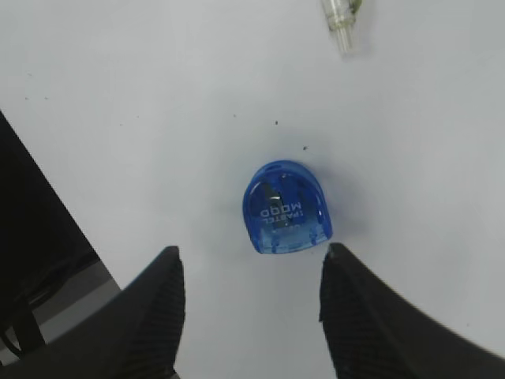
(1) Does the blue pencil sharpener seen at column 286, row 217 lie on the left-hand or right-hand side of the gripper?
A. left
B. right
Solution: B. right
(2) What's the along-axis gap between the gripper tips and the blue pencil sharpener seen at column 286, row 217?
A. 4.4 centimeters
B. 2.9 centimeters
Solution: A. 4.4 centimeters
